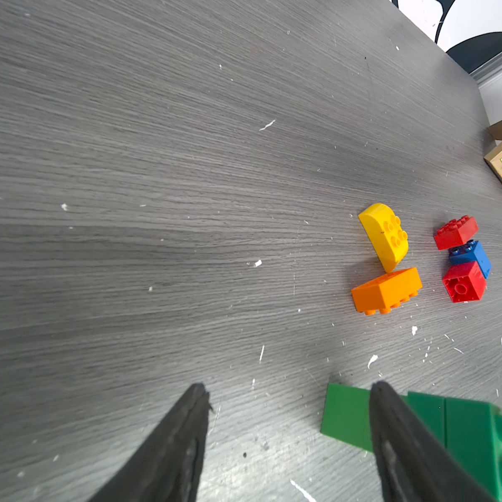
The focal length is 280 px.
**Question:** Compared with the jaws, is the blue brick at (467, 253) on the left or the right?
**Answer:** right

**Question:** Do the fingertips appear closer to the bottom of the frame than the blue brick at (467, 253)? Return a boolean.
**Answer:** True

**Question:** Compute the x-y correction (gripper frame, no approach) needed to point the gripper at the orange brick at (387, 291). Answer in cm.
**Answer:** 8.4 to the right / 5.0 down

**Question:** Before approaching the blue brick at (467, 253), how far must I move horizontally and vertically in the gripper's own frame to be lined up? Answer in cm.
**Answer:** 23.6 to the right / 8.8 down

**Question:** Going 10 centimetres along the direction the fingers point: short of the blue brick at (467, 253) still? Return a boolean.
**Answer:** True

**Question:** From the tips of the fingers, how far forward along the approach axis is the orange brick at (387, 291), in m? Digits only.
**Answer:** 0.125

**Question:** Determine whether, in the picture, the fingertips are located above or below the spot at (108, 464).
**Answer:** Above

